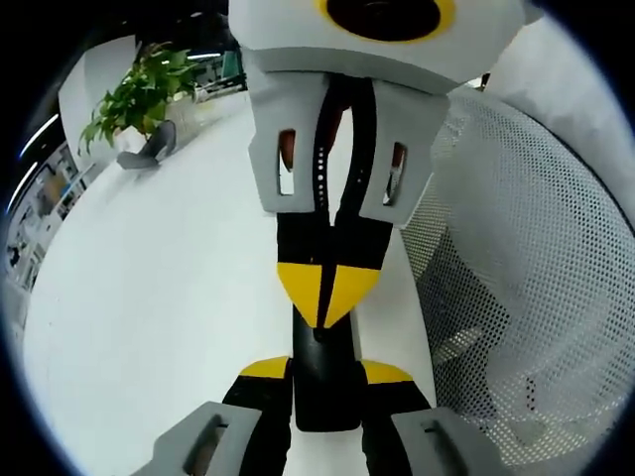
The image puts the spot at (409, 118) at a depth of 0.069 meters.
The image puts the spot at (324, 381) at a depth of 0.105 meters.
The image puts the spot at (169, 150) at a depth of 0.344 meters.
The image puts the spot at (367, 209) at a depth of 0.089 meters.
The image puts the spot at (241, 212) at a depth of 0.215 meters.
